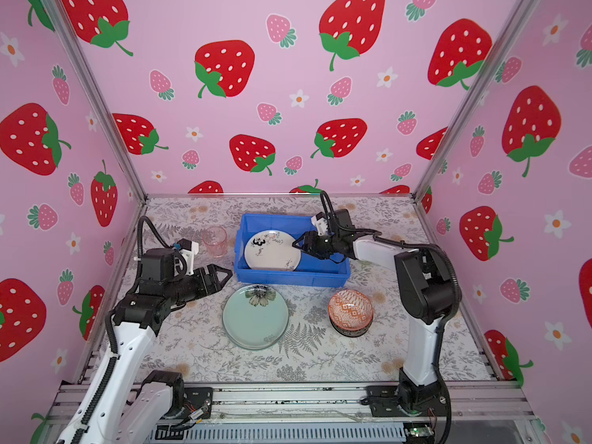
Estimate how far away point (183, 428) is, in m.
0.720
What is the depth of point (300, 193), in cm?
127.2
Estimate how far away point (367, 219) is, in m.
1.165
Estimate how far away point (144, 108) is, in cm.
97.1
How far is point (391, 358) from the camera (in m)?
0.831
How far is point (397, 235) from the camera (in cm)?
111.5
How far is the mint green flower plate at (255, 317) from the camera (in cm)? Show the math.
Actual size ≈ 20.9 cm
Endpoints: (221, 317), (289, 317)
Apparent size = 289 - 221 = 68 px
Focal length ≈ 290 px
Distance from the camera = focal length × actual size / apparent size = 290 × 20.9 / 68 = 89.1 cm
